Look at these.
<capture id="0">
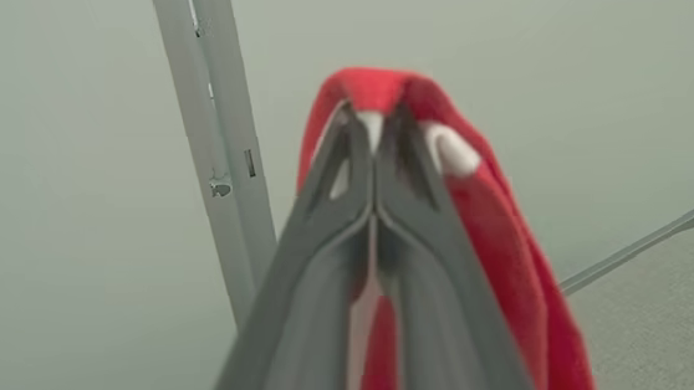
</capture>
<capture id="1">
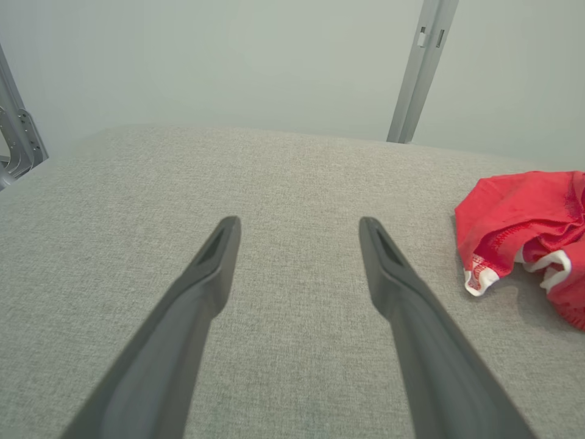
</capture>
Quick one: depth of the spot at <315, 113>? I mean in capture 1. Around 28.6 inches
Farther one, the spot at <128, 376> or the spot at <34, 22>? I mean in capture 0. The spot at <128, 376>
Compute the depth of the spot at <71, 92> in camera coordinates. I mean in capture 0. Around 21.6 inches
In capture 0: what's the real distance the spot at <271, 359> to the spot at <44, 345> Around 26.6 inches
